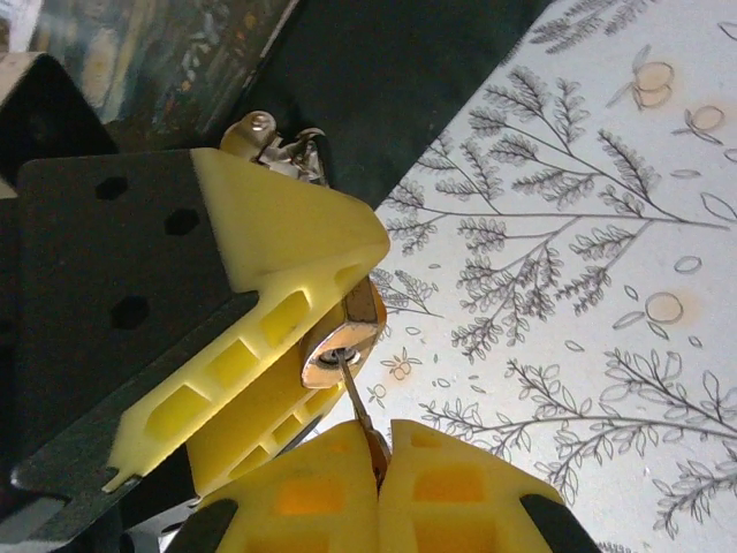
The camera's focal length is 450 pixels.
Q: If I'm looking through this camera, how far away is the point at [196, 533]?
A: approx. 5.8 cm
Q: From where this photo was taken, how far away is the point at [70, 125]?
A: approx. 13.3 cm
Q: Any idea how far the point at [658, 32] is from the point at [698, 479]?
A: approx. 13.1 cm
